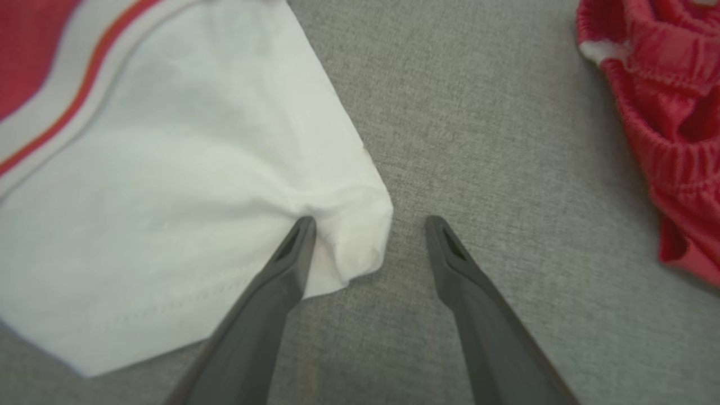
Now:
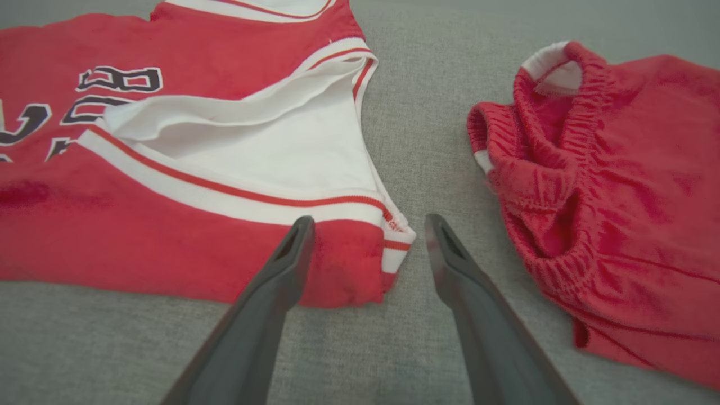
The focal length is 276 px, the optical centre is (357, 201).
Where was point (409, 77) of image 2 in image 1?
out of view
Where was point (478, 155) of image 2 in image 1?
[585, 46]
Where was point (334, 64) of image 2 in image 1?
out of view
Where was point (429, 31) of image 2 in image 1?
out of view
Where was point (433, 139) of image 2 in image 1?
[534, 19]
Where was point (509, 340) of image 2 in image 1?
on the gripper
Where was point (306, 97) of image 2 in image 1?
out of view
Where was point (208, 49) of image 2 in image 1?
out of view
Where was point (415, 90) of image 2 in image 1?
out of view
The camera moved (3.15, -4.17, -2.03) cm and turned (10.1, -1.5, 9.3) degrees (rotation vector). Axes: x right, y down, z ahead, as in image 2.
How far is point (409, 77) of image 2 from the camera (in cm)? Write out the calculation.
Match in image 1: out of view, so can't triangulate
Depth: about 18.7 cm
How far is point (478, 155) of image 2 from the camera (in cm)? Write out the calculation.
Match in image 1: (585, 46)
Lens distortion: too large to triangulate
Depth: about 15.2 cm
